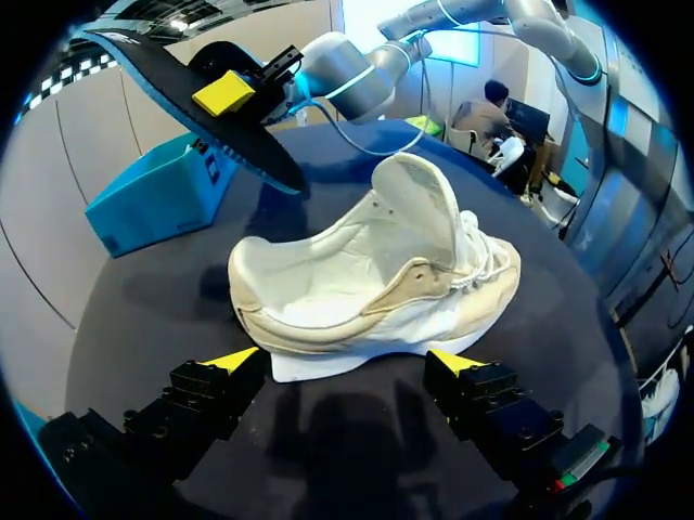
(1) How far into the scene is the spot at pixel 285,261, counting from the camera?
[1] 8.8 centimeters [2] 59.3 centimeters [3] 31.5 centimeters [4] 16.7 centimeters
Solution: [4] 16.7 centimeters
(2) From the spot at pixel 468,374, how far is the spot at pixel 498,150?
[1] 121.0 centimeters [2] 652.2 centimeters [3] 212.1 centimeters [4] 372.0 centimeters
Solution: [3] 212.1 centimeters
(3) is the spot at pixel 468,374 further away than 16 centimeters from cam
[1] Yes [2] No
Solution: [2] No
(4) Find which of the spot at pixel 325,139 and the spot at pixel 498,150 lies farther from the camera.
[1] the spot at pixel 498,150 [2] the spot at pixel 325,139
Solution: [1] the spot at pixel 498,150
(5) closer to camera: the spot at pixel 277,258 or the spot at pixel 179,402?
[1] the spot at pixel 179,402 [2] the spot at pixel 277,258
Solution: [1] the spot at pixel 179,402
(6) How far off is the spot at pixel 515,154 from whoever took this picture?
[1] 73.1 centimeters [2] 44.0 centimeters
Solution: [1] 73.1 centimeters
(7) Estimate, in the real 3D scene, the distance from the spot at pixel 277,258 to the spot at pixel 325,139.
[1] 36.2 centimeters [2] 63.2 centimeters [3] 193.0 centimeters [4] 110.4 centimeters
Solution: [2] 63.2 centimeters
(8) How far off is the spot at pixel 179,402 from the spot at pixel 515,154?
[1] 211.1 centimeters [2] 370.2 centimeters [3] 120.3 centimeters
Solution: [3] 120.3 centimeters
